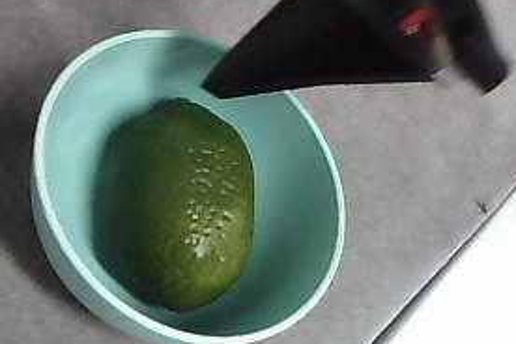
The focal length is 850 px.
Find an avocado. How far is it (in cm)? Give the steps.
Pixel: (180, 200)
Opposite edges: (184, 101), (184, 311)
Size in pixels = 311 - 101 = 210 px
Actual size ≈ 8.0 cm
Distance from the camera = focal length * actual size / size in pixels = 850 * 8.0 / 210 = 32.4 cm
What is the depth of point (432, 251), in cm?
42.0
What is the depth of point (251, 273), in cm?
33.9
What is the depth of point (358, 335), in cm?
38.2
